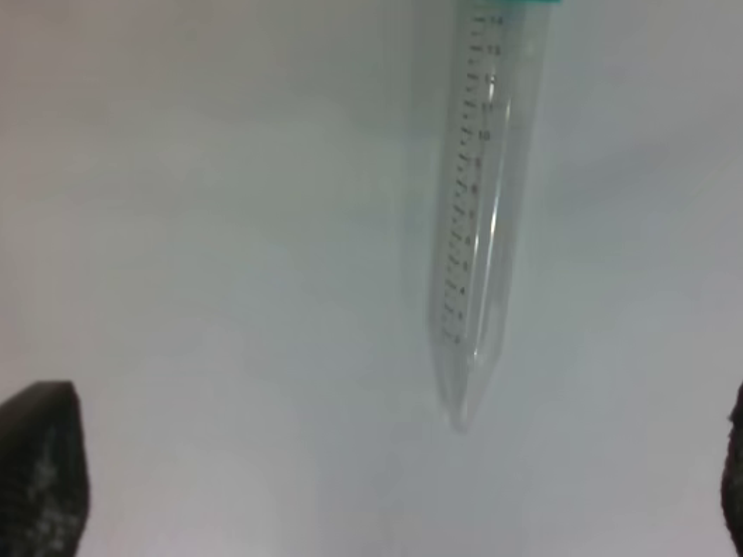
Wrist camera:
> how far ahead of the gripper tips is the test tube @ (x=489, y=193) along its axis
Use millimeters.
approx. 102 millimeters
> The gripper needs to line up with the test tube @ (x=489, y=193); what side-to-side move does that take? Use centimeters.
right by 2.8 centimeters
